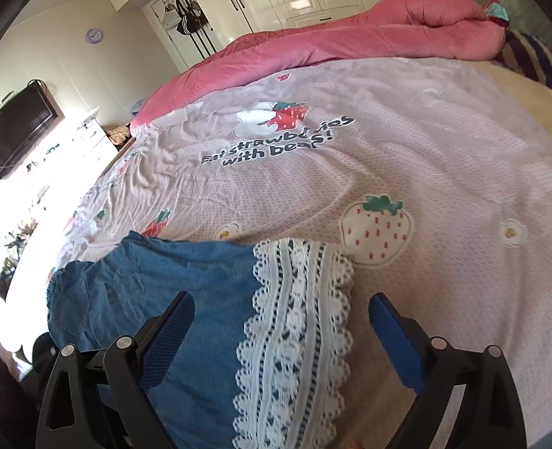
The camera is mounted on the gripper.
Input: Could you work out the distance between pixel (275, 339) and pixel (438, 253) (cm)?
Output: about 12.3 cm
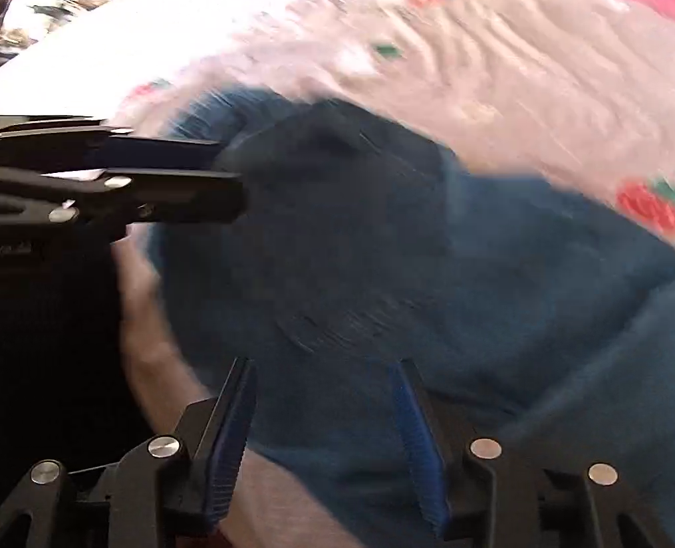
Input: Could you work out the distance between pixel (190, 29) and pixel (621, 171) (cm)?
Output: about 143.3 cm
